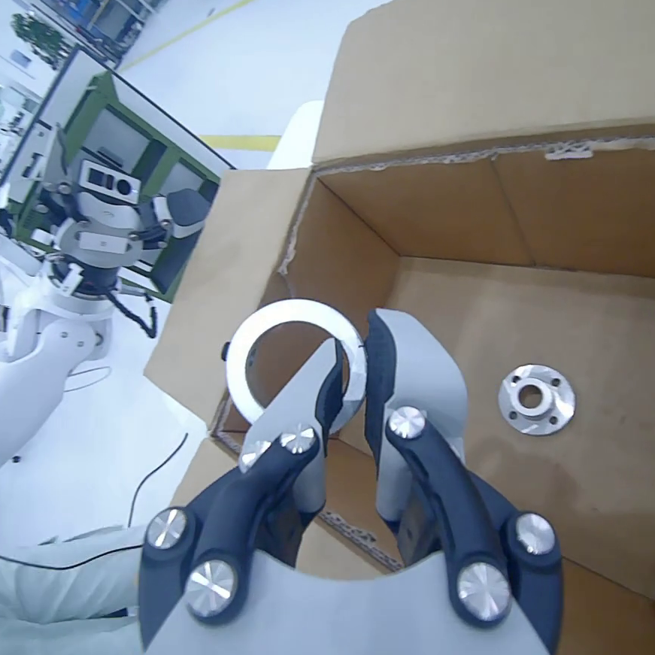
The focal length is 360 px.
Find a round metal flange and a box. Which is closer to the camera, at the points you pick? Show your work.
Round metal flange: pixel (536, 398), depth ~ 28.9 cm
Box: pixel (600, 170), depth ~ 17.9 cm
Compare the depths: 17.9 < 28.9
Closer: box
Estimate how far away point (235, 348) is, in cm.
14.0
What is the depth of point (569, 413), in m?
0.268
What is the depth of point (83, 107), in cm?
129.4
